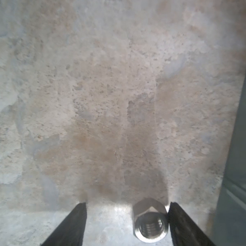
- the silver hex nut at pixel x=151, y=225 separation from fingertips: 18 millimeters
